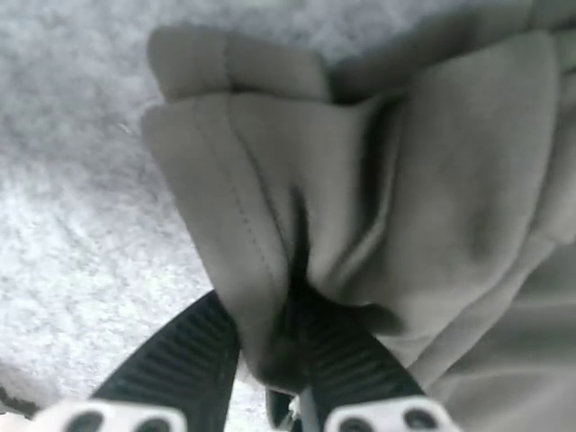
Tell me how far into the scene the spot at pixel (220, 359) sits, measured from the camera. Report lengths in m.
Around 0.094m.
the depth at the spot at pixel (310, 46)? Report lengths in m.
Around 0.091m.
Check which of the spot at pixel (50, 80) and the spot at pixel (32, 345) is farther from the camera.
The spot at pixel (32, 345).
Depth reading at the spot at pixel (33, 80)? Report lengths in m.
Around 0.102m.
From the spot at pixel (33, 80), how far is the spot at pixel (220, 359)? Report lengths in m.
Around 0.083m.
